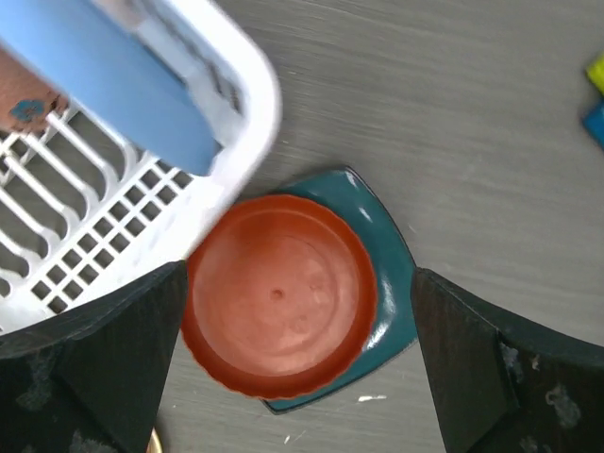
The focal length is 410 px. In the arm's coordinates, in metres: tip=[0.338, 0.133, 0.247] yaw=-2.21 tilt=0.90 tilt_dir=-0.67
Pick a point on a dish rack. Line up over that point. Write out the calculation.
Dish rack: pixel (61, 212)
Spot straight below the gripper: (291, 250)
Offset right in the picture ≈ -0.208 m
Offset up in the picture ≈ 0.033 m
Picture right, in the arm's axes = (cos(yaw), sin(yaw)) = (cos(-2.21), sin(-2.21)) = (-0.597, -0.803)
Picture up, in the arm's axes = (-sin(yaw), cos(yaw)) = (0.803, -0.597)
Move = offset right * picture right + offset up * picture up = -0.208 * (-0.597, -0.803) + 0.033 * (0.803, -0.597) = (0.151, 0.147) m
Goal = tip + move = (0.338, 0.133) + (0.151, 0.147) = (0.489, 0.280) m
Distance to move = sqrt(0.151^2 + 0.147^2) = 0.211 m
Lined up to begin with (within 0.02 m)? 0.211 >= 0.02, so no
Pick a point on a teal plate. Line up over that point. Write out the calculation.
Teal plate: pixel (333, 188)
Spot straight below the gripper: (291, 250)
Offset right in the picture ≈ 0.037 m
Offset up in the picture ≈ 0.055 m
Picture right, in the arm's axes = (cos(yaw), sin(yaw)) = (cos(-2.21), sin(-2.21)) = (-0.597, -0.803)
Picture up, in the arm's axes = (-sin(yaw), cos(yaw)) = (0.803, -0.597)
Move = offset right * picture right + offset up * picture up = 0.037 * (-0.597, -0.803) + 0.055 * (0.803, -0.597) = (0.022, -0.063) m
Goal = tip + move = (0.338, 0.133) + (0.022, -0.063) = (0.360, 0.070) m
Distance to move = sqrt(0.022^2 + (-0.063)^2) = 0.067 m
Lined up to begin with (within 0.02 m)? 0.067 >= 0.02, so no
